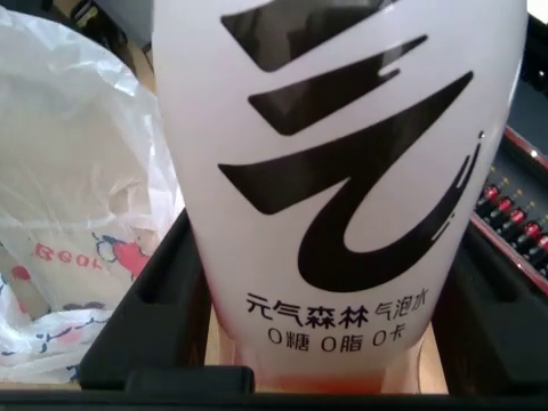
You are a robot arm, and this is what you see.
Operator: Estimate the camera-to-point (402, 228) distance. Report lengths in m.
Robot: about 0.067 m
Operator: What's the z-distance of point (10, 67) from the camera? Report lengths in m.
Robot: about 0.302 m
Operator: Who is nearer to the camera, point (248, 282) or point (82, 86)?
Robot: point (248, 282)
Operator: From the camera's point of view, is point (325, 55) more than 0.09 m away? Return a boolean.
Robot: false
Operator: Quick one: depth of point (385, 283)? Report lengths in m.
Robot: about 0.073 m
